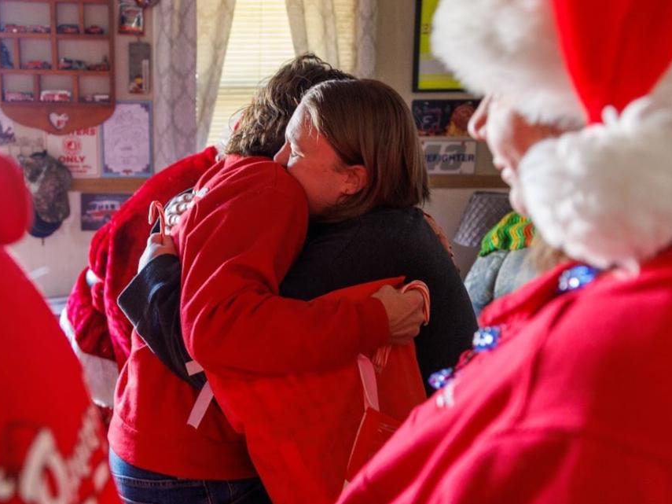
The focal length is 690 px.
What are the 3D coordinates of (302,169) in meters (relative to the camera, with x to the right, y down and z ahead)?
(-0.06, -0.14, 1.14)

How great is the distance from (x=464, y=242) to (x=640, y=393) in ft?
9.07

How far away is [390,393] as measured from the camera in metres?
1.11

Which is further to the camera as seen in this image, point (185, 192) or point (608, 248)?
point (185, 192)

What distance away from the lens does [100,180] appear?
2957mm

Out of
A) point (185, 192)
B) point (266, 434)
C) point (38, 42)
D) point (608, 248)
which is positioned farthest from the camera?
point (38, 42)

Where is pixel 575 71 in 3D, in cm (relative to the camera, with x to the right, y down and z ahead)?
(18, -14, 54)

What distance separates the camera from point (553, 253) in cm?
64

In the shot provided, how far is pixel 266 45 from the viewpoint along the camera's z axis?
10.1 feet

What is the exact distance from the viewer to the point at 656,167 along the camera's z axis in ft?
1.65

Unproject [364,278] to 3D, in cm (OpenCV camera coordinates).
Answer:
(4, 4, 111)

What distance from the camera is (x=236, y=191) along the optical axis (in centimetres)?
108

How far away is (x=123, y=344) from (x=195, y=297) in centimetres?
40

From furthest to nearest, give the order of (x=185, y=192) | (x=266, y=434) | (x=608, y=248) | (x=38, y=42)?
(x=38, y=42)
(x=185, y=192)
(x=266, y=434)
(x=608, y=248)

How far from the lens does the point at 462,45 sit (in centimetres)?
62

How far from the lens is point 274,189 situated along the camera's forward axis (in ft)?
3.54

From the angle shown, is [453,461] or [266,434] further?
[266,434]

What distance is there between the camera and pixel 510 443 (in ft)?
1.73

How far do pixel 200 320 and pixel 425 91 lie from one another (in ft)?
8.10

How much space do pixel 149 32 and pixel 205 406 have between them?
2.20 metres

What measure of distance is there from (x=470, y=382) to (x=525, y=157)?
20 centimetres

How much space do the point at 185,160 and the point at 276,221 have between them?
1.48 ft
